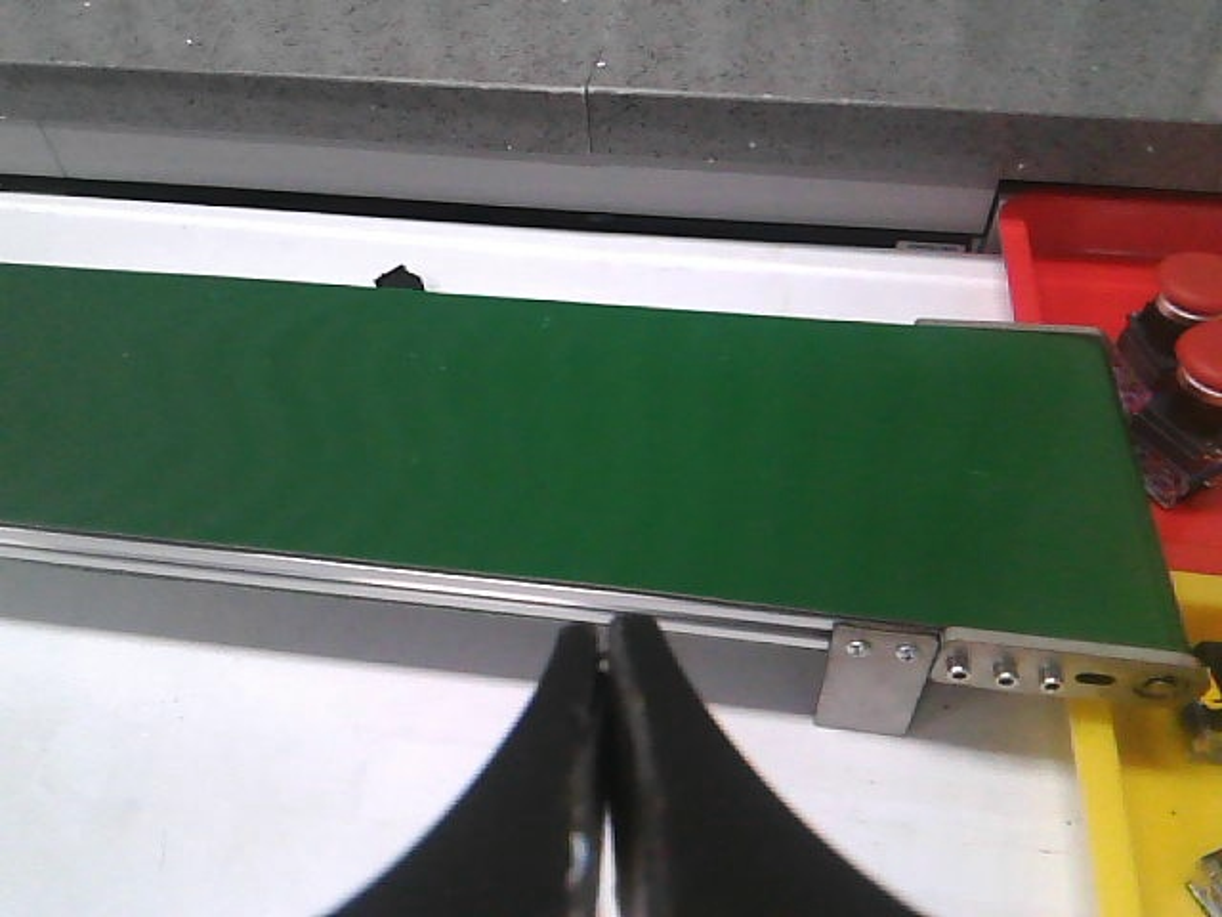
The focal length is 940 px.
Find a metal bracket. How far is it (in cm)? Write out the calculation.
Position in the image: (875, 677)
Endpoints: (826, 673), (922, 684)
Size in pixels = √((922 − 826)² + (684 − 673)²) = 97 px
Real size ≈ 3.2 cm
Distance = focal length × real size ÷ size in pixels = 940 × 3.2 ÷ 97 = 31.0 cm
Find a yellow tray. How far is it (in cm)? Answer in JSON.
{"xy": [1152, 801], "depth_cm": 32.8}
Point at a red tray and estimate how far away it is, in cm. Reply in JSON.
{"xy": [1083, 249], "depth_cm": 52.5}
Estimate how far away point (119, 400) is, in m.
0.395
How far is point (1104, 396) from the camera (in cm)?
37.0
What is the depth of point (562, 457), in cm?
36.0
